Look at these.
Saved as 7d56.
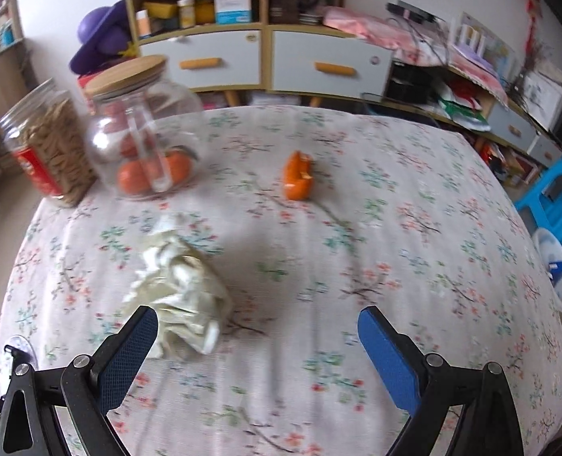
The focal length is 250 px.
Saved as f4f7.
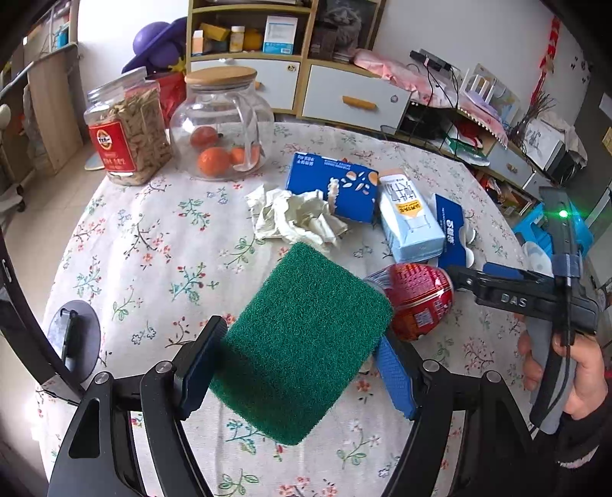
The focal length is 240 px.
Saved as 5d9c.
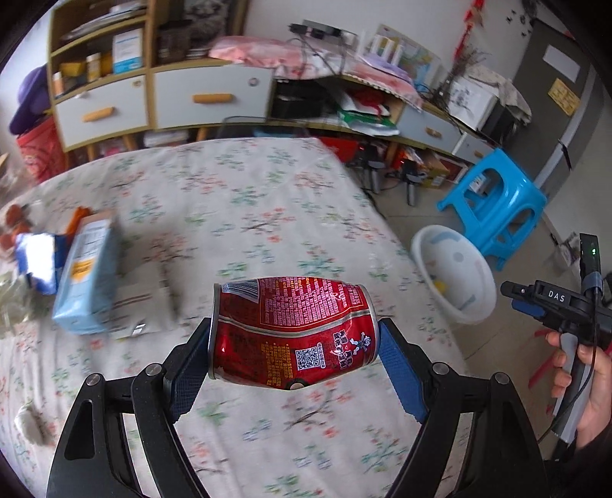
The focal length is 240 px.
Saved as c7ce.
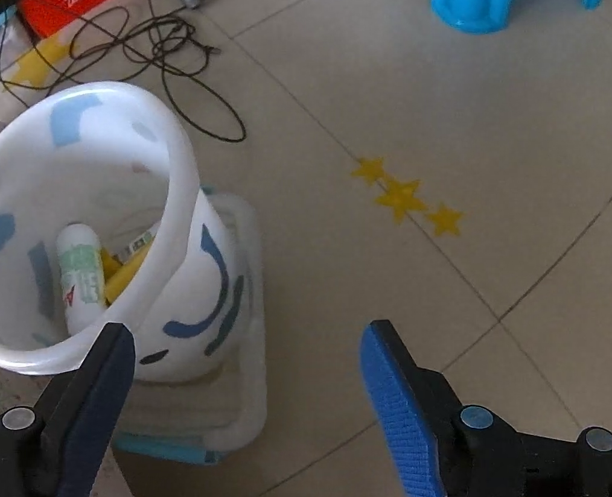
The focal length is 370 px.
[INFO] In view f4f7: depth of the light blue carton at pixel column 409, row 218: 20.5 centimeters
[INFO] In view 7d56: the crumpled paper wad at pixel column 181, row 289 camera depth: 12.9 centimeters
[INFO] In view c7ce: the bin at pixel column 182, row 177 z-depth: 20.3 centimeters
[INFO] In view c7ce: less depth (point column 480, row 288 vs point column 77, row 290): point column 77, row 290
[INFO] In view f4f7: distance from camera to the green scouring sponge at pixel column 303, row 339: 9.0 centimeters
